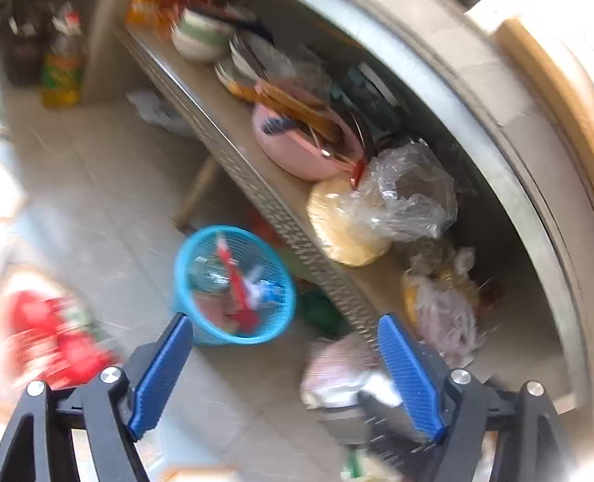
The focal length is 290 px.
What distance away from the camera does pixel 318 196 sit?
52.8cm

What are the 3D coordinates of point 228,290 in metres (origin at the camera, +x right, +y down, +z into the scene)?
(-0.128, 0.093, 0.523)

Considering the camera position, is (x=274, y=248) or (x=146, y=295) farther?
(x=274, y=248)

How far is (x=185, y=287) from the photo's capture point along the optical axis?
1.513 ft

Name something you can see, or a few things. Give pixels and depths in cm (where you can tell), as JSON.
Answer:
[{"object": "crumpled pink-white wrapper", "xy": [337, 369], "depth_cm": 68.5}, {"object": "low metal-edged shelf", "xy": [282, 207], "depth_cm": 50.7}, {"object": "blue mesh waste basket", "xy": [206, 327]}, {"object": "red wrapper", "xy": [238, 287], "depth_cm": 52.5}]

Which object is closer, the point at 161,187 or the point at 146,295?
the point at 146,295

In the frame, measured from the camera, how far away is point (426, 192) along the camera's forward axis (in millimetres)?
427

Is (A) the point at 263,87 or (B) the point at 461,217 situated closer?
(A) the point at 263,87

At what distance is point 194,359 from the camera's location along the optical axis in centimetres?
59.7

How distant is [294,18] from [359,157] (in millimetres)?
580

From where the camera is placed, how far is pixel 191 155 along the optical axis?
922 mm

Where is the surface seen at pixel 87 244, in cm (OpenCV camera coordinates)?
(-51.1, 0.7, 56.4)

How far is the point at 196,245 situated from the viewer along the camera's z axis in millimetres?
524

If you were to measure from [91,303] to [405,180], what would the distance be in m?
0.674

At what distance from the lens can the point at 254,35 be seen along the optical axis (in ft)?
1.978

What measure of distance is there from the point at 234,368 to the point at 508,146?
2.290ft

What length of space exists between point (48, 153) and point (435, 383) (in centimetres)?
96.9

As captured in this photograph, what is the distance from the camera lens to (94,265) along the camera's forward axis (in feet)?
1.816
